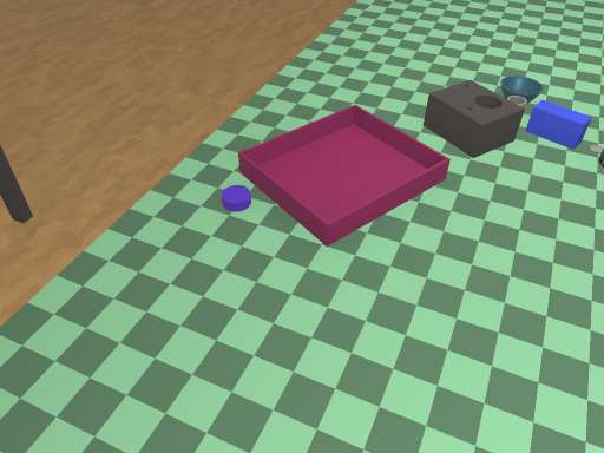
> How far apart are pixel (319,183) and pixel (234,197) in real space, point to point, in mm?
approx. 141 millimeters
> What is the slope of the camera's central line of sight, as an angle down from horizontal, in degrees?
approx. 42°
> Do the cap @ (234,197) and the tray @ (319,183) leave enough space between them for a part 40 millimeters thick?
no
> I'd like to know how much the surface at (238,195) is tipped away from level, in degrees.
approx. 1°
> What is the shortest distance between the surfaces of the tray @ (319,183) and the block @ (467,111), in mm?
approx. 85 millimeters
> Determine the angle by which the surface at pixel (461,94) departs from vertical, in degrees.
approx. 90°
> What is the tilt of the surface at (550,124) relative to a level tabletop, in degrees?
approx. 90°
